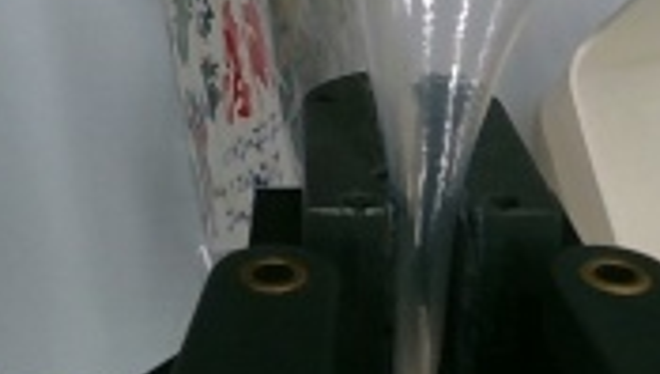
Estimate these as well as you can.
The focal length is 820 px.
depth from camera for the spot at (375, 175)
Answer: 8.6 cm
Between the spot at (205, 341) and the spot at (107, 73), which is further from where the shot was taken?
Answer: the spot at (107, 73)
In the actual world, the spot at (397, 88) is how far from the spot at (375, 175)?
Answer: 1.0 cm
Estimate how far from the lens the spot at (352, 273) is.
Answer: 8.0 cm
From the spot at (352, 273), how far is the spot at (205, 341)?
Answer: 2.0 cm
the spot at (567, 9) or the spot at (311, 9) nearer to camera
Answer: the spot at (311, 9)
I want to know how far the spot at (397, 88) is from the camera.
Answer: 8.9 cm
Could you work out the distance between the spot at (311, 9) and the spot at (107, 73)?
Answer: 22.4 cm
